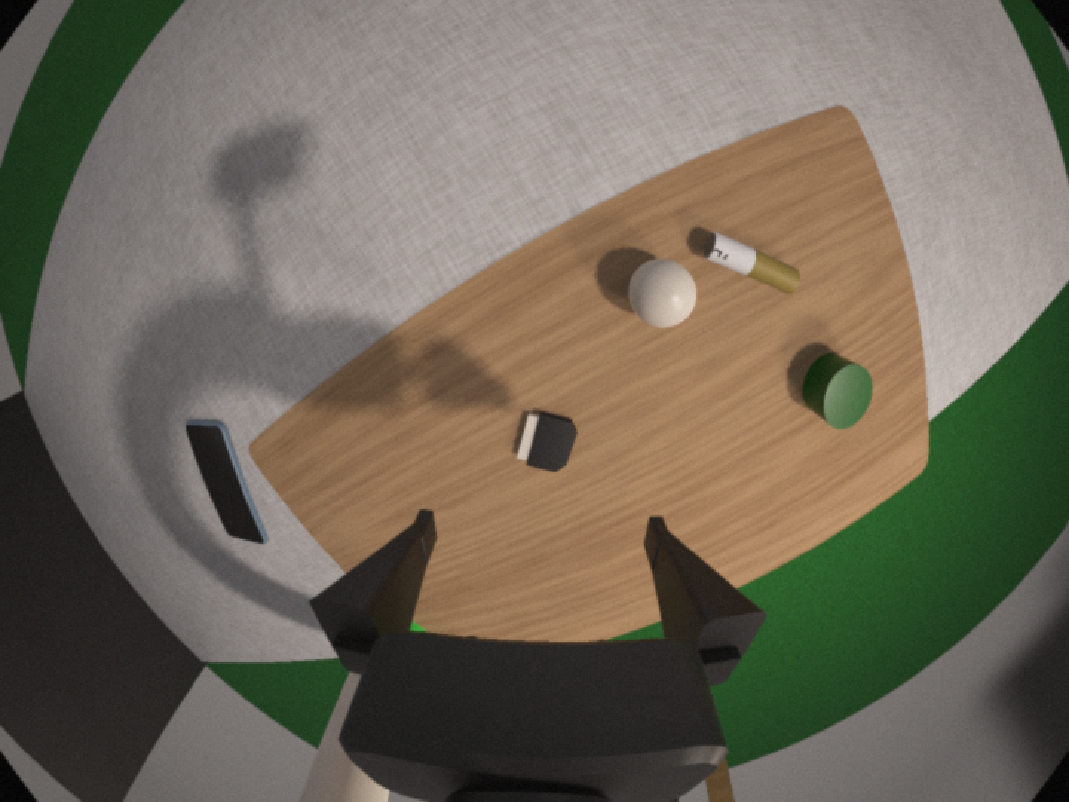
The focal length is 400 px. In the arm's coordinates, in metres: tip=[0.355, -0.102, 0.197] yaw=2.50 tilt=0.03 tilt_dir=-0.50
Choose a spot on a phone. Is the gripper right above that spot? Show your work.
Phone: at (224, 480)
Where the gripper would land: (548, 431)
Offset right in the picture ~ -0.319 m
Offset up in the picture ~ -0.077 m
Picture right, in the arm's axes = (cos(yaw), sin(yaw)) = (cos(2.50), sin(2.50)) = (-0.801, 0.598)
Picture up, in the arm's axes = (-sin(yaw), cos(yaw)) = (-0.598, -0.801)
Move = offset right * picture right + offset up * picture up = -0.319 * (-0.801, 0.598) + (-0.077) * (-0.598, -0.801) = (0.302, -0.129) m
Target = tip + move = (0.355, -0.102) + (0.302, -0.129) = (0.657, -0.231) m
Distance to move = sqrt(0.302**2 + (-0.129)**2) = 0.328 m
Lined up (within 0.02 m)? 0.328 >= 0.02, so no
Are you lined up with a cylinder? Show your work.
Cylinder: at (838, 389)
Where the gripper would land: (548, 431)
Offset right in the picture ~ 0.200 m
Offset up in the picture ~ 0.047 m
Picture right, in the arm's axes = (cos(yaw), sin(yaw)) = (cos(2.50), sin(2.50)) = (-0.801, 0.598)
Picture up, in the arm's axes = (-sin(yaw), cos(yaw)) = (-0.598, -0.801)
Move = offset right * picture right + offset up * picture up = 0.200 * (-0.801, 0.598) + 0.047 * (-0.598, -0.801) = (-0.188, 0.082) m
Target = tip + move = (0.355, -0.102) + (-0.188, 0.082) = (0.167, -0.020) m
Distance to move = sqrt((-0.188)**2 + 0.082**2) = 0.205 m
Lined up (within 0.02 m)? 0.205 >= 0.02, so no
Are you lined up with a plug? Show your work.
Plug: at (547, 441)
Where the gripper would land: (548, 431)
Offset right in the picture ~ 0.000 m
Offset up in the picture ~ -0.008 m
Picture right, in the arm's axes = (cos(yaw), sin(yaw)) = (cos(2.50), sin(2.50)) = (-0.801, 0.598)
Picture up, in the arm's axes = (-sin(yaw), cos(yaw)) = (-0.598, -0.801)
Move = offset right * picture right + offset up * picture up = 0.000 * (-0.801, 0.598) + (-0.008) * (-0.598, -0.801) = (0.005, 0.006) m
Target = tip + move = (0.355, -0.102) + (0.005, 0.006) = (0.360, -0.096) m
Distance to move = sqrt(0.005**2 + 0.006**2) = 0.008 m
Lined up (within 0.02 m)? 0.008 < 0.02, so yes
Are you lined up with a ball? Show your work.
Ball: at (662, 293)
Where the gripper would land: (548, 431)
Offset right in the picture ~ 0.060 m
Offset up in the picture ~ 0.097 m
Picture right, in the arm's axes = (cos(yaw), sin(yaw)) = (cos(2.50), sin(2.50)) = (-0.801, 0.598)
Picture up, in the arm's axes = (-sin(yaw), cos(yaw)) = (-0.598, -0.801)
Move = offset right * picture right + offset up * picture up = 0.060 * (-0.801, 0.598) + 0.097 * (-0.598, -0.801) = (-0.106, -0.042) m
Target = tip + move = (0.355, -0.102) + (-0.106, -0.042) = (0.249, -0.144) m
Distance to move = sqrt((-0.106)**2 + (-0.042)**2) = 0.114 m
Lined up (within 0.02 m)? 0.114 >= 0.02, so no
